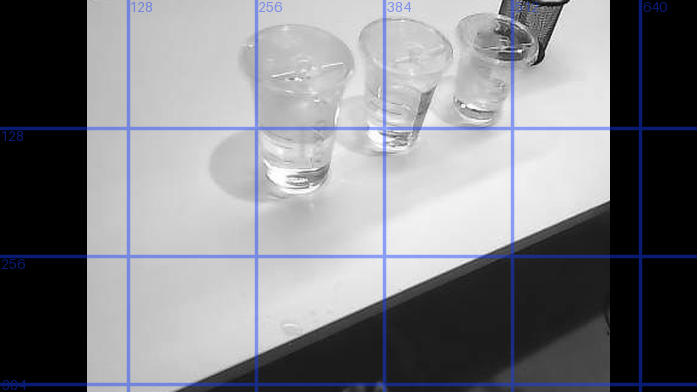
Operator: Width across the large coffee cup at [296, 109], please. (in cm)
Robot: roughly 7.8 centimetres
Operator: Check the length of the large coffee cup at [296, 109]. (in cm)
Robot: roughly 15.8 centimetres
